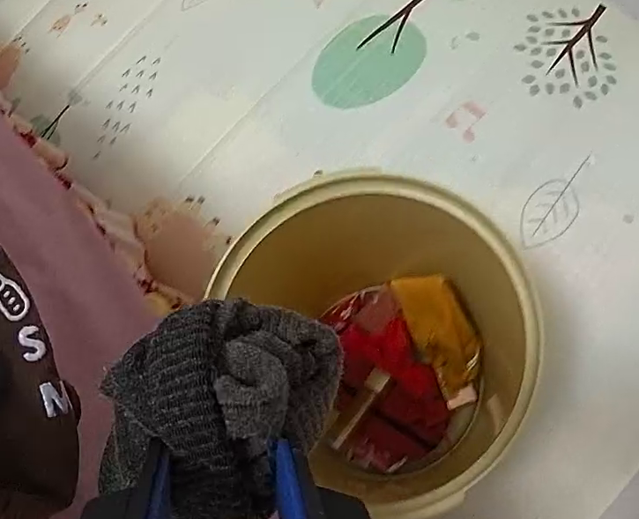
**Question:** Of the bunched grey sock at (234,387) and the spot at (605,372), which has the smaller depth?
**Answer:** The bunched grey sock at (234,387).

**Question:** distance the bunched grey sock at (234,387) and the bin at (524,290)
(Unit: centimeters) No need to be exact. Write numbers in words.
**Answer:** Thirty-five centimetres.

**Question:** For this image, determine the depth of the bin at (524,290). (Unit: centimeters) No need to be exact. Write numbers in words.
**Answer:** Forty-one centimetres.

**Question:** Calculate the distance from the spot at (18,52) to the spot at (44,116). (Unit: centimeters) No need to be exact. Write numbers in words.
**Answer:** Twenty-seven centimetres.

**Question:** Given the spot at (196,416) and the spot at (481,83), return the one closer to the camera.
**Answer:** The spot at (196,416).

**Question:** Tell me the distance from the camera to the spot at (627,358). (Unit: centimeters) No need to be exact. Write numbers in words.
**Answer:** Sixty-two centimetres.

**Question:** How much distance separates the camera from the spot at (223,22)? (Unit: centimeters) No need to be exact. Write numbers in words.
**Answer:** Ninety-two centimetres.

